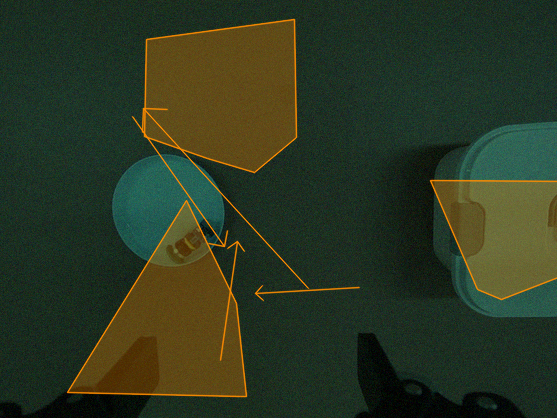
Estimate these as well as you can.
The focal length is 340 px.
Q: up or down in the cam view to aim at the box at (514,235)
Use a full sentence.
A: To point straight at the box at (514,235), the robot's hand shifts in its camera picture up.
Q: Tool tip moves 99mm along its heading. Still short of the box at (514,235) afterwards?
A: yes
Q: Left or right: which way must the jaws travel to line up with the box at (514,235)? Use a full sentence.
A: To line up with the box at (514,235), the gripper must shift right.
